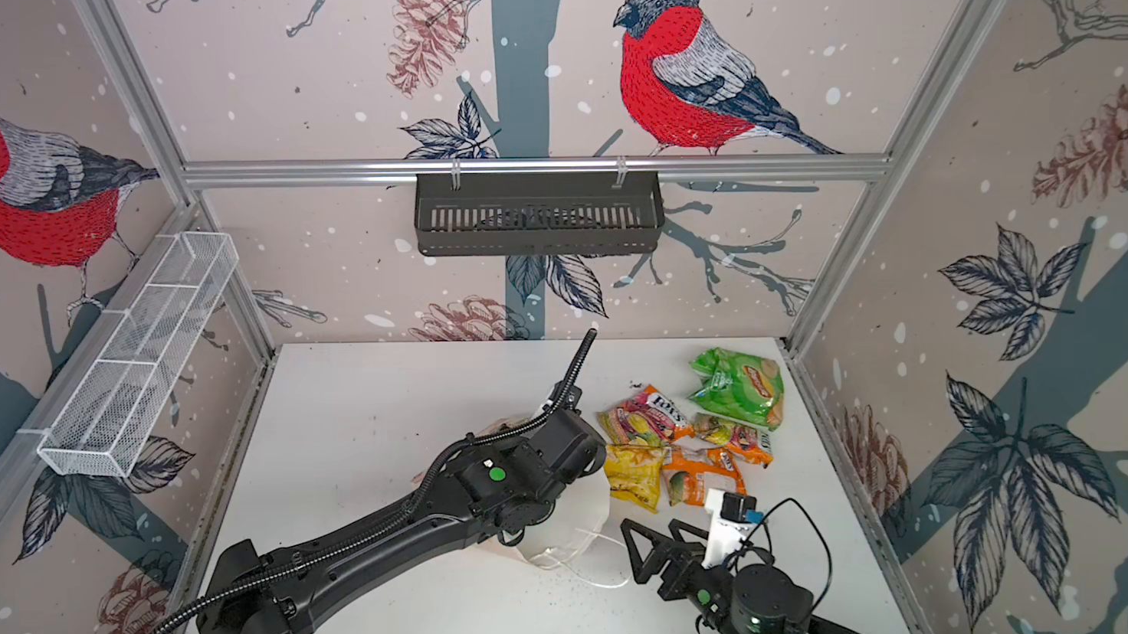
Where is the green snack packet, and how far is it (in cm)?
(748, 386), 104.3 cm
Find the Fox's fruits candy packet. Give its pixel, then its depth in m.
(651, 416), 1.062 m
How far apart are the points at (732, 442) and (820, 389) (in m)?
0.36
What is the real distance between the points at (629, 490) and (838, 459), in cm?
47.1
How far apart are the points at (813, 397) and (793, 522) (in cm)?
35.7
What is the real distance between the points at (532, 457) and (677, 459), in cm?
51.3
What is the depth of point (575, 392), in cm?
67.0
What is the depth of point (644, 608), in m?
0.86
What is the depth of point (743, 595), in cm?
53.8
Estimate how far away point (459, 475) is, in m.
0.53
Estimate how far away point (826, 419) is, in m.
1.16
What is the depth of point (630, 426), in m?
1.05
